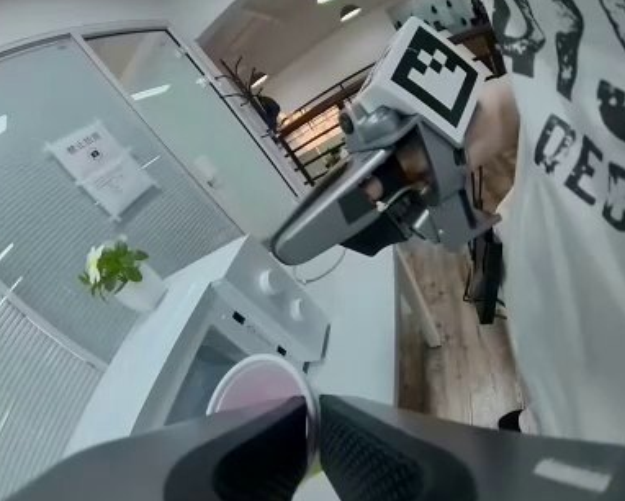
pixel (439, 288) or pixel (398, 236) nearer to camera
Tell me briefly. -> Pixel (398, 236), by the look of it.
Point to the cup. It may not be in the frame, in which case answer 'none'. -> (260, 388)
